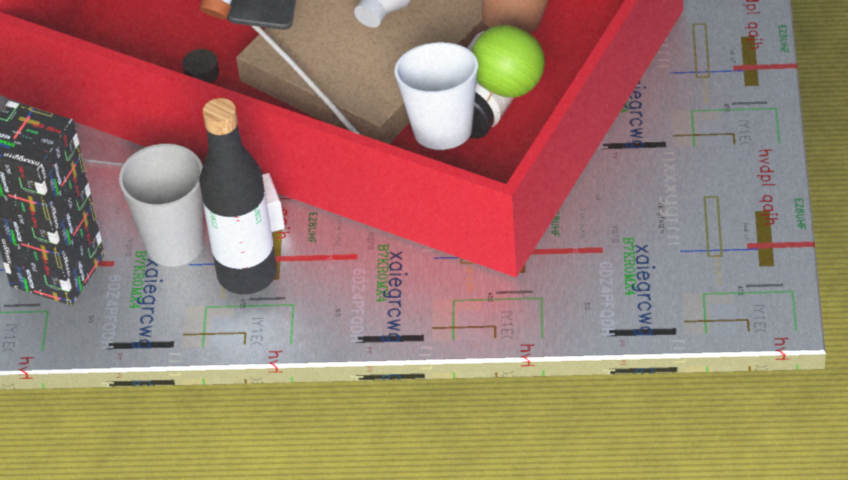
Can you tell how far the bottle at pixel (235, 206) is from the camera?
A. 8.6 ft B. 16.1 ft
A
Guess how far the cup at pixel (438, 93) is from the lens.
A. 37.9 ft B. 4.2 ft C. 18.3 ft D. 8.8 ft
D
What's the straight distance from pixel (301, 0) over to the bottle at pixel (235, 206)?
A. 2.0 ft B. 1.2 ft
B
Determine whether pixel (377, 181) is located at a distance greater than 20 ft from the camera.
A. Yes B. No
B
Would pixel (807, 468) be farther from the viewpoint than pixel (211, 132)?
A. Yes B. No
A
